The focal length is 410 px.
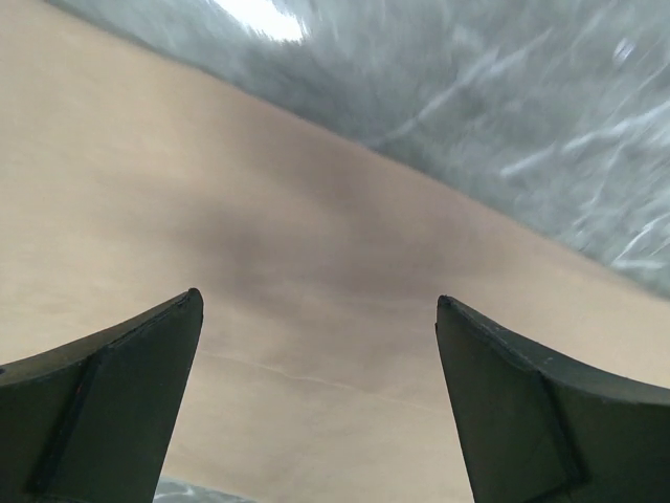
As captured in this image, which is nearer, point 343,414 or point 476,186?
point 476,186

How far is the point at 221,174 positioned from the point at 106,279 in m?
0.074

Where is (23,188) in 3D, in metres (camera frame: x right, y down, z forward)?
(-0.127, -0.027, 0.166)

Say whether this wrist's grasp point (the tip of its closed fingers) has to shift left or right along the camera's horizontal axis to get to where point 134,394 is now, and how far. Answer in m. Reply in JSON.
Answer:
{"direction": "left", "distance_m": 0.043}

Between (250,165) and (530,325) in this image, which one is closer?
(250,165)

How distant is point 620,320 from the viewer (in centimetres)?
22.2

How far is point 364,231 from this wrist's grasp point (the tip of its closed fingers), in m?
0.052

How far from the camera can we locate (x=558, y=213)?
0.194m

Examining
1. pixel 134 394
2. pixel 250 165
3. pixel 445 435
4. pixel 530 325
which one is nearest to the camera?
pixel 134 394

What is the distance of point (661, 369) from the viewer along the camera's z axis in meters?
0.237

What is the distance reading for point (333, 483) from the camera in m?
0.254

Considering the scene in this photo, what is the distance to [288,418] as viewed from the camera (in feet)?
0.752

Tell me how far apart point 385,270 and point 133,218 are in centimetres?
11.6

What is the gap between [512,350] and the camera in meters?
0.092

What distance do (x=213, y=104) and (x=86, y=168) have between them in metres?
0.059

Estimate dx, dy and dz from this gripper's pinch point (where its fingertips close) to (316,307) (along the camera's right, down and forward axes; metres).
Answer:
(-0.002, 0.009, 0.053)

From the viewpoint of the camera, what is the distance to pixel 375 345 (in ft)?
0.703

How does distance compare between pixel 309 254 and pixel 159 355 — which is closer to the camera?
pixel 159 355

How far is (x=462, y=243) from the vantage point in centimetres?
19.5

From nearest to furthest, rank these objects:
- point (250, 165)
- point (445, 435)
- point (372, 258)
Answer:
1. point (250, 165)
2. point (372, 258)
3. point (445, 435)

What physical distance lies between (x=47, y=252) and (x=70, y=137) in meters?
0.053

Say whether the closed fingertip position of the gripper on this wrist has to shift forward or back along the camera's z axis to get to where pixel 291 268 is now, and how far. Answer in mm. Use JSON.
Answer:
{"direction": "forward", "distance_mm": 43}

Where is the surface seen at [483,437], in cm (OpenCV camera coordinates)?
(3.8, 4.6, 10.2)

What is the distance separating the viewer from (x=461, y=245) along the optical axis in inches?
7.71

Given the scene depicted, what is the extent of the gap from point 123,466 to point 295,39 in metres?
0.149

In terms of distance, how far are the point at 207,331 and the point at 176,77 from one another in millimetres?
116

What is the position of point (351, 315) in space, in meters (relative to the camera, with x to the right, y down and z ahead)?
(0.009, 0.031, 0.206)
